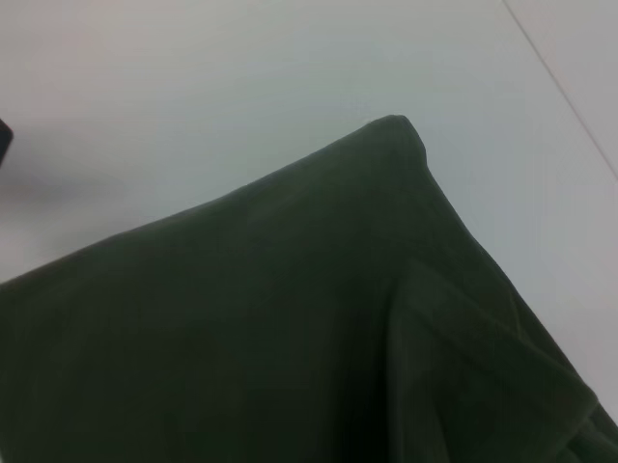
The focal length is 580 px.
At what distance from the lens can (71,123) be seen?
0.953 ft

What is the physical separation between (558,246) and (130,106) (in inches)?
9.79

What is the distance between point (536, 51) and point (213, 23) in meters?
0.221

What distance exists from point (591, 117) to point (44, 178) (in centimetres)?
33.6

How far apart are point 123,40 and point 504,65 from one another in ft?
0.792

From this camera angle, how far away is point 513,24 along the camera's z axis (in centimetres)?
41.2

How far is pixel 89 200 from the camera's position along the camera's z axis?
274 millimetres

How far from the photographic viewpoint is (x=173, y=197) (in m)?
0.286

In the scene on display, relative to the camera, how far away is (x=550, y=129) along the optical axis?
0.378 metres

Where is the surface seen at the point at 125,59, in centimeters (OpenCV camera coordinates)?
(-10.2, -9.3, 31.6)

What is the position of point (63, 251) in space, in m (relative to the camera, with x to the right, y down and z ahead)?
(-0.110, 0.008, 0.259)

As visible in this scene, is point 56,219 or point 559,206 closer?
point 56,219

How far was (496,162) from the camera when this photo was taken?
1.160ft

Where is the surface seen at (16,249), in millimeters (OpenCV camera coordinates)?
(-129, 7, 256)

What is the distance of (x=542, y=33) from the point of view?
41.7 cm

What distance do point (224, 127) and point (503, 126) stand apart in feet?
0.578

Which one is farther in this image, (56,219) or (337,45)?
(337,45)

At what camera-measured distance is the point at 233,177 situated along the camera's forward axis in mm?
297

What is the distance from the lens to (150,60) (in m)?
0.319

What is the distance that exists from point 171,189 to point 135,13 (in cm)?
11.5

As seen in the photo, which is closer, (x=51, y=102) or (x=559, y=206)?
(x=51, y=102)
